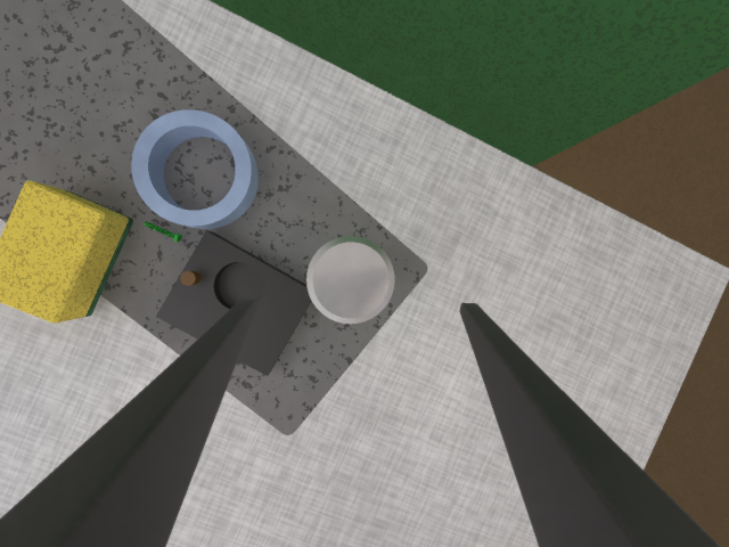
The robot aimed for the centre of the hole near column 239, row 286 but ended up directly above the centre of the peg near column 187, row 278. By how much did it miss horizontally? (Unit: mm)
42 millimeters
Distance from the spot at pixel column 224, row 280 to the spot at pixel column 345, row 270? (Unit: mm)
175 millimeters
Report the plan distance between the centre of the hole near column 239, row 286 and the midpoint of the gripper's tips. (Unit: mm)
104 millimeters
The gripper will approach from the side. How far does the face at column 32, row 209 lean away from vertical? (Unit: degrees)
90°
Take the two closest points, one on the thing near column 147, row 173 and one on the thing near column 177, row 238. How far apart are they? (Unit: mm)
9 millimeters
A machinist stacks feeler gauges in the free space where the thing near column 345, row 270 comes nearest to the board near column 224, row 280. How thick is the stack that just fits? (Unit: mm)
8 millimeters
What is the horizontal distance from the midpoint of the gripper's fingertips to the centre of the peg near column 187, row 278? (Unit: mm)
145 millimeters
